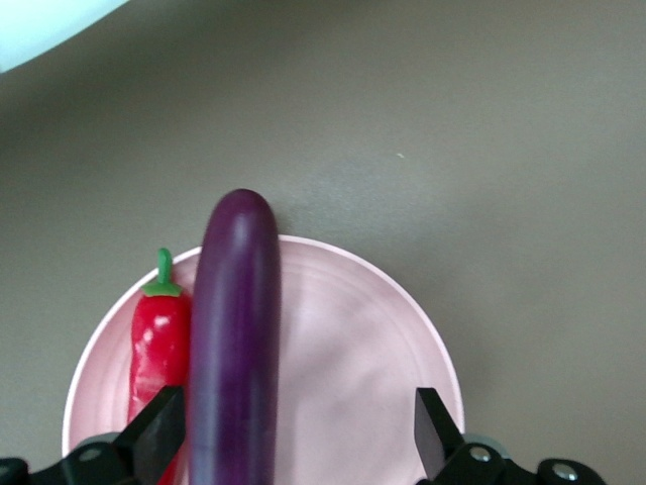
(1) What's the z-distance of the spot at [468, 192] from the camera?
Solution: 228 millimeters
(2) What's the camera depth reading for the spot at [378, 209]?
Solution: 225 millimeters
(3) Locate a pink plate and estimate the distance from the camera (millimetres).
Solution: [343, 364], 214 millimeters
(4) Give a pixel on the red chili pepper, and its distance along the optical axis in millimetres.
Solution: [159, 345], 181 millimeters
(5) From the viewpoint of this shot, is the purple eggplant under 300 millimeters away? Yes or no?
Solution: yes
